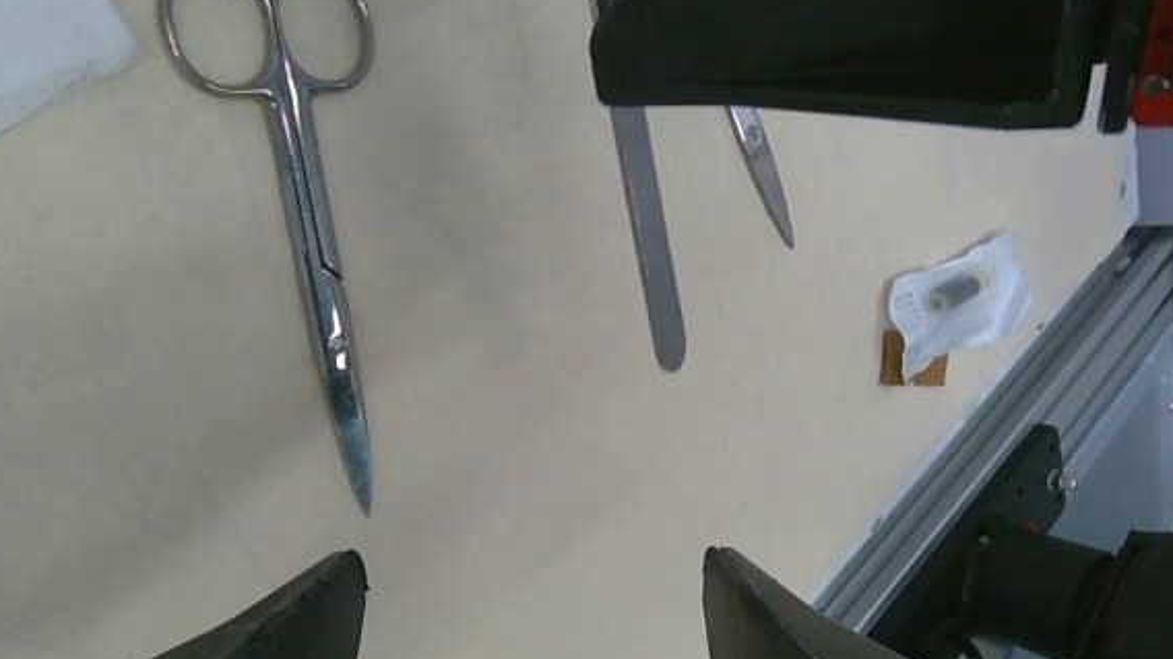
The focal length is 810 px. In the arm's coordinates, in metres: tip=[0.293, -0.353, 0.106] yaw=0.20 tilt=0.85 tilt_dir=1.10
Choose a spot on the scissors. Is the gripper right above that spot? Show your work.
Scissors: at (283, 87)
Where the gripper would land: (355, 458)
Gap right in the picture ≈ -0.014 m
Gap up in the picture ≈ 0.093 m
Picture right, in the arm's axes = (cos(yaw), sin(yaw)) = (cos(0.20), sin(0.20)) = (0.980, 0.199)
Picture up, in the arm's axes = (-sin(yaw), cos(yaw)) = (-0.199, 0.980)
Move = gap right * picture right + gap up * picture up = -0.014 * (0.980, 0.199) + 0.093 * (-0.199, 0.980) = (-0.032, 0.088) m
New position = tip + move = (0.293, -0.353) + (-0.032, 0.088) = (0.261, -0.265) m
Length of the move = sqrt((-0.032)^2 + 0.088^2) = 0.094 m
Lined up (within 0.02 m)? 0.094 >= 0.02, so no
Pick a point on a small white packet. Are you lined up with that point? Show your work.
Small white packet: at (948, 306)
Where the gripper would land: (355, 458)
Gap right in the picture ≈ 0.293 m
Gap up in the picture ≈ 0.031 m
Picture right, in the arm's axes = (cos(yaw), sin(yaw)) = (cos(0.20), sin(0.20)) = (0.980, 0.199)
Picture up, in the arm's axes = (-sin(yaw), cos(yaw)) = (-0.199, 0.980)
Move = gap right * picture right + gap up * picture up = 0.293 * (0.980, 0.199) + 0.031 * (-0.199, 0.980) = (0.281, 0.089) m
New position = tip + move = (0.293, -0.353) + (0.281, 0.089) = (0.574, -0.264) m
Length of the move = sqrt(0.281^2 + 0.089^2) = 0.295 m
Lined up (within 0.02 m)? 0.295 >= 0.02, so no
